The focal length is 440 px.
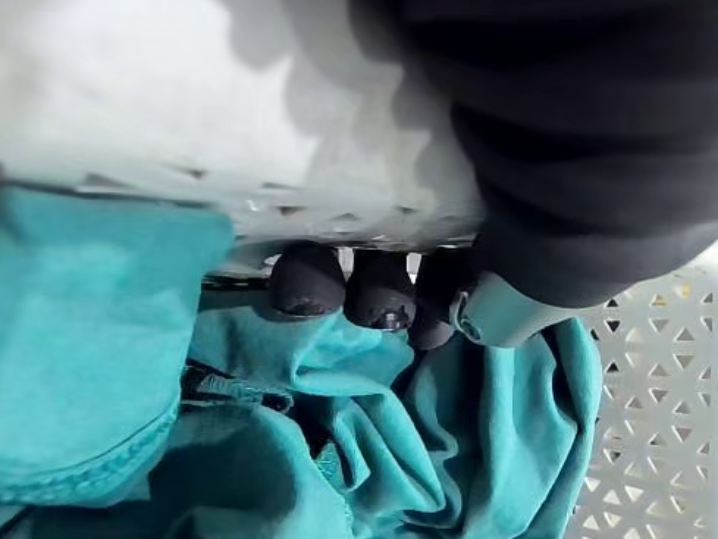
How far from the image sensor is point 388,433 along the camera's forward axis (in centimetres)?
13.5

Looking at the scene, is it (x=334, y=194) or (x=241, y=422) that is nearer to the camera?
(x=334, y=194)

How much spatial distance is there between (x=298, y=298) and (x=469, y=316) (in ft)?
0.121

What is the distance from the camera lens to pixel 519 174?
5.9 cm

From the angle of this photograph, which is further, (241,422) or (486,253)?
(241,422)

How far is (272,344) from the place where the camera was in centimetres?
11.0

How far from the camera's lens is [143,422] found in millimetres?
81

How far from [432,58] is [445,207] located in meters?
0.027

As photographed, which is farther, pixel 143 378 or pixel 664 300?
pixel 664 300

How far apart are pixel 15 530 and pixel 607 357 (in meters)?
0.188

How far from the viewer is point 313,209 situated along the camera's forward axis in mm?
74

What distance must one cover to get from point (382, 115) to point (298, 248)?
0.037 meters

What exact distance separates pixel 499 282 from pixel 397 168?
3.1cm

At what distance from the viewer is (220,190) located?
2.51 inches

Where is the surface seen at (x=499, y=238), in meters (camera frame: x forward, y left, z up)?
(0.075, -0.024, 0.005)

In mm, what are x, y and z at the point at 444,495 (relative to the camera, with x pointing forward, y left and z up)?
(138, -27, -72)

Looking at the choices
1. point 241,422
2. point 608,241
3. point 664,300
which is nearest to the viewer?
point 608,241

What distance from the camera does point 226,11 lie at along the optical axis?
47 mm

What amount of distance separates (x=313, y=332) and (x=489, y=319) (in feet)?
0.139

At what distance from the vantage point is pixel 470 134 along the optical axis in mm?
63

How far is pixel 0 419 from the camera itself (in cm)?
6.4

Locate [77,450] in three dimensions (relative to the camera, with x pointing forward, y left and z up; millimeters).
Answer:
(75, 45, -29)

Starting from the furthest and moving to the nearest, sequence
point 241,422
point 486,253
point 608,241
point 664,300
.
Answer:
point 664,300 > point 241,422 > point 486,253 > point 608,241
